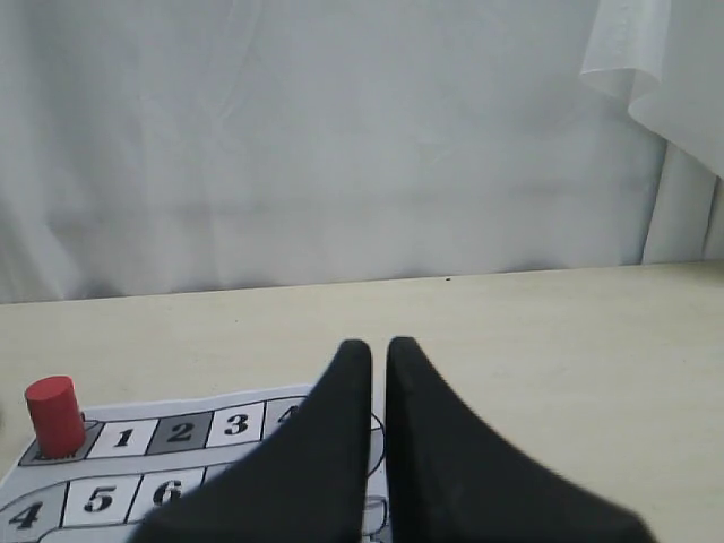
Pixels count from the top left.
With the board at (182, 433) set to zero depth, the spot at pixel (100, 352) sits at 133 millimeters.
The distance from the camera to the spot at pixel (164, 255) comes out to 719 millimeters.
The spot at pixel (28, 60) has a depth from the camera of 617 millimeters.
